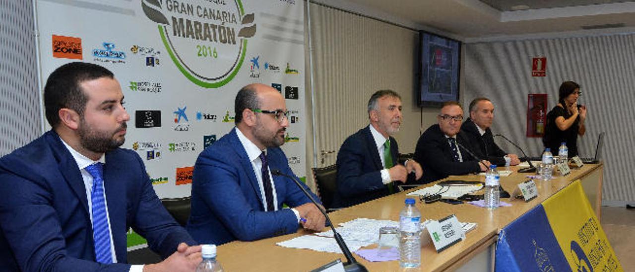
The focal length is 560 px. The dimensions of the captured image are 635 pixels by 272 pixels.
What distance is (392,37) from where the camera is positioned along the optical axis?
636 cm

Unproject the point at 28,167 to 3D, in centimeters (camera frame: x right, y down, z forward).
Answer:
(-76, 8, 146)

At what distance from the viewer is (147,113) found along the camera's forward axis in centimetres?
327

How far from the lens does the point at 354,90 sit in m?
5.64

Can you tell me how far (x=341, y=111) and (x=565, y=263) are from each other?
10.6ft

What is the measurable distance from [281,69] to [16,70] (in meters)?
2.07

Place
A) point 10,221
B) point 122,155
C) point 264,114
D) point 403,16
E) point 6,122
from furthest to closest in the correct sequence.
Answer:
1. point 403,16
2. point 6,122
3. point 264,114
4. point 122,155
5. point 10,221

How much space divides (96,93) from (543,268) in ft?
5.72

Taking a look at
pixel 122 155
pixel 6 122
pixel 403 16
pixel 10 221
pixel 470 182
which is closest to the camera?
pixel 10 221

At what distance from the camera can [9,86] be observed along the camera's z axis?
2717mm

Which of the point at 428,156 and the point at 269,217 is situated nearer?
the point at 269,217

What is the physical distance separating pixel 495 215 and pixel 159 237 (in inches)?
55.2

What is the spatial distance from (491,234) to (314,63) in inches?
126

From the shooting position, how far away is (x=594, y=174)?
4.55 m

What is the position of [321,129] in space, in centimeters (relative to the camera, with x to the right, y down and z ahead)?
(4, -6, 514)

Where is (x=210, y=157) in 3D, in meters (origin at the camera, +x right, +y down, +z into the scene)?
(-0.39, 0.08, 2.04)

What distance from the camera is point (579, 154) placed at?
7680 mm

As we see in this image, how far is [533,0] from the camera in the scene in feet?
20.5

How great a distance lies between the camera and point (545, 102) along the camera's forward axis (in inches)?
307

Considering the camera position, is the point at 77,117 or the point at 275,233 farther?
the point at 275,233

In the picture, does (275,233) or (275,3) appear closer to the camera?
(275,233)

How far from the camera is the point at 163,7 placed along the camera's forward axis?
3.41 metres

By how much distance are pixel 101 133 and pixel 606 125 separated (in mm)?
7313
